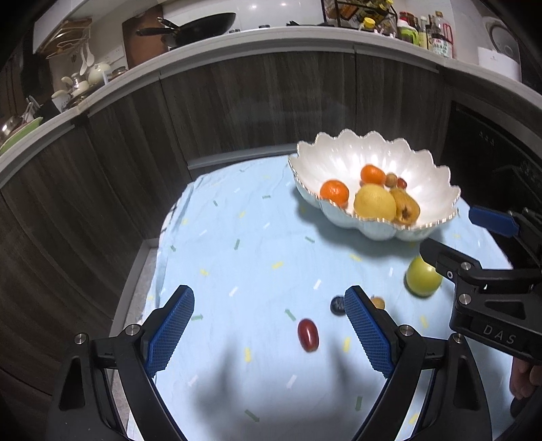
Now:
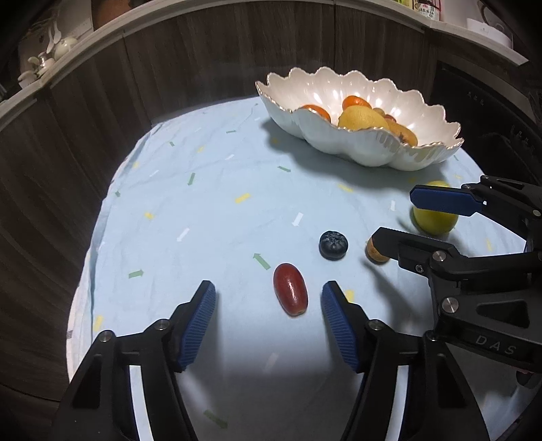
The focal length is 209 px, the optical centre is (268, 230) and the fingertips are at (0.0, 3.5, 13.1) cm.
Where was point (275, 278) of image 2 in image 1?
[299, 328]
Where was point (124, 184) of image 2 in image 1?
[177, 239]
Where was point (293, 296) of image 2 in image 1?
[309, 340]
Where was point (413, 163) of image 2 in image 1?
[412, 236]
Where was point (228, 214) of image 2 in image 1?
[266, 278]
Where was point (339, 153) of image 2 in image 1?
[353, 228]
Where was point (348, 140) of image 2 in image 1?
[359, 223]
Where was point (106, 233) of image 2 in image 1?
[166, 281]
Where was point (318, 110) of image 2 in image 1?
[339, 185]
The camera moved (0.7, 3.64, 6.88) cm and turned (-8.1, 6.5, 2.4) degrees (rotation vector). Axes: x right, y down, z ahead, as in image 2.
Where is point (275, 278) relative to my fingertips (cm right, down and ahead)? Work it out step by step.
In image 1: (299, 328)
Lens distortion: too large to triangulate
Estimated depth ≈ 12.7 cm
Right of the camera = (x - centre x) × depth / focal length = (275 - 268) × 12.7 / 209 = 0.4 cm
Down from the camera = (y - centre y) × depth / focal length = (278 - 230) × 12.7 / 209 = 2.9 cm
Offset = (right, down, depth) - fingertips = (0.4, 2.9, 12.7) - (0.0, 3.5, 13.1) = (0.4, -0.6, -0.4) cm
Would closing now pinch that exact spot? yes
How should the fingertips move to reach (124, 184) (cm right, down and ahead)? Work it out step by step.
In image 1: (177, 239)
Lens distortion: too large to triangulate
Estimated depth ≈ 20.8 cm
Right of the camera ≈ -17.7 cm
Down from the camera ≈ -5.7 cm
Offset = (right, down, depth) - fingertips = (-17.7, -5.7, 20.8) - (0.0, 3.5, 13.1) = (-17.7, -9.2, 7.7) cm
Would closing now pinch that exact spot? no
